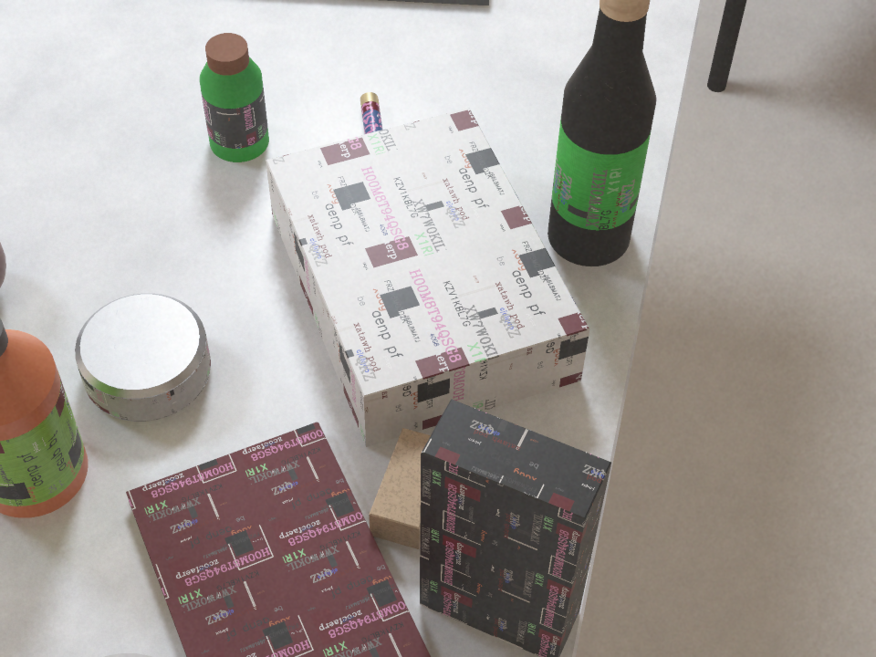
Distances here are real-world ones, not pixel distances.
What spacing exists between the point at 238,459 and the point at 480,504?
22.7cm

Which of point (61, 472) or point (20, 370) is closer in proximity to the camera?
point (20, 370)

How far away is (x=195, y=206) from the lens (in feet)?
3.429

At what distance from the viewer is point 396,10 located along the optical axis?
117.6 cm

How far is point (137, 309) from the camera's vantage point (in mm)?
944

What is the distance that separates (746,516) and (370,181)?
0.884 m

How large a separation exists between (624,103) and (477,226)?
0.132 metres

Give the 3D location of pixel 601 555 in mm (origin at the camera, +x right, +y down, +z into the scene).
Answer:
(191, 264, 1659)

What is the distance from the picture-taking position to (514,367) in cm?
91.3

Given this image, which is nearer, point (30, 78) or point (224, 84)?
point (224, 84)

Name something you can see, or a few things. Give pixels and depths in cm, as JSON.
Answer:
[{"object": "bottle", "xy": [234, 99], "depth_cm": 102.0}]

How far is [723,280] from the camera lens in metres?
1.906

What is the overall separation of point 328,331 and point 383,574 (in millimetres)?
171

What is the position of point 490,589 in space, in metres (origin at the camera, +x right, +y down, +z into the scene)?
(0.029, 0.146, 0.800)

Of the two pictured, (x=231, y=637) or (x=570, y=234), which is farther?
(x=570, y=234)

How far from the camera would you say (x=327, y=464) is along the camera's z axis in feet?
2.959

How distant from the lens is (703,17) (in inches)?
87.30

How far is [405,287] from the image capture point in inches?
36.50
